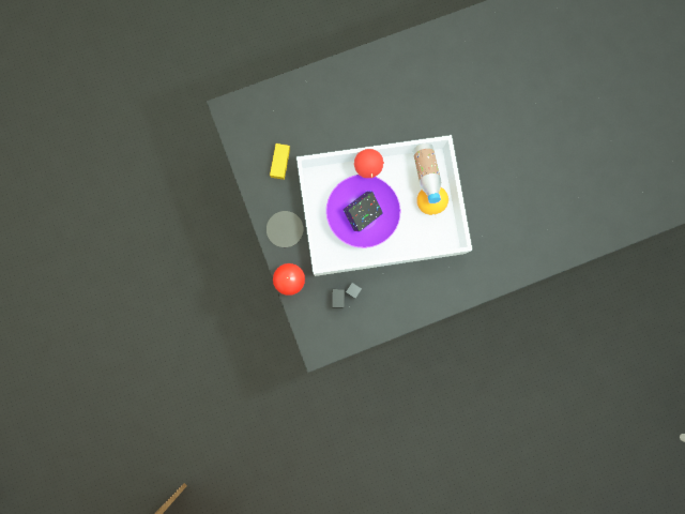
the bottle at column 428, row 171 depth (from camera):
1.28 m
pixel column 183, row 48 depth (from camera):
2.07 m
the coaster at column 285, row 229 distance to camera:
1.37 m
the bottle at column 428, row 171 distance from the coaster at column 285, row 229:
0.40 m
